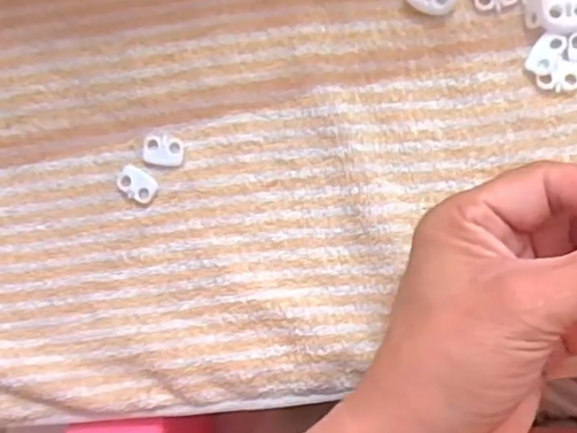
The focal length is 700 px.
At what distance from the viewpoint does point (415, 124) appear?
0.306 metres

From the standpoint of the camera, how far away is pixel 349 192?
306 millimetres

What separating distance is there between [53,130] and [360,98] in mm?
141

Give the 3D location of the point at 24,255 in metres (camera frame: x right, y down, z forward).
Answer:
(-0.121, 0.019, 0.333)

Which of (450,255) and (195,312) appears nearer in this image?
(450,255)

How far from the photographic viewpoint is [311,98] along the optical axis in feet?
1.020

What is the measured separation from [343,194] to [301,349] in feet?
0.232

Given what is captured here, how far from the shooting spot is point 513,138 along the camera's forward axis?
29.8 cm

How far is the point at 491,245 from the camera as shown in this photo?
242 mm

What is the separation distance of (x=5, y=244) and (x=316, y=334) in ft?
0.495

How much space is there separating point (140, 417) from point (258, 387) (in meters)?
0.058

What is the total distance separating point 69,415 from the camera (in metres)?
0.325

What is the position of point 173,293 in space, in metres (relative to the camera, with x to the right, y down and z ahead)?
(-0.051, 0.035, 0.319)

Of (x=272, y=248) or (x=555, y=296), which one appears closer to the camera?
(x=555, y=296)

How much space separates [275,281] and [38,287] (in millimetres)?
111

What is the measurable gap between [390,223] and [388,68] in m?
0.067

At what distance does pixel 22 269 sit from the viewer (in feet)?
1.093

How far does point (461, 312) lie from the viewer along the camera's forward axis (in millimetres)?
223

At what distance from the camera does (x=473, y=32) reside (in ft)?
0.993

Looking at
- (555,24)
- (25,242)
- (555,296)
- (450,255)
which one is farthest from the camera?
(25,242)

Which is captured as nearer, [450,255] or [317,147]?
[450,255]

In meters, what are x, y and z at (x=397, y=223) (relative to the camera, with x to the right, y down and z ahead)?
(0.048, 0.003, 0.302)

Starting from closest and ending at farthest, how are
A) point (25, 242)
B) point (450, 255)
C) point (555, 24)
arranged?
point (450, 255)
point (555, 24)
point (25, 242)
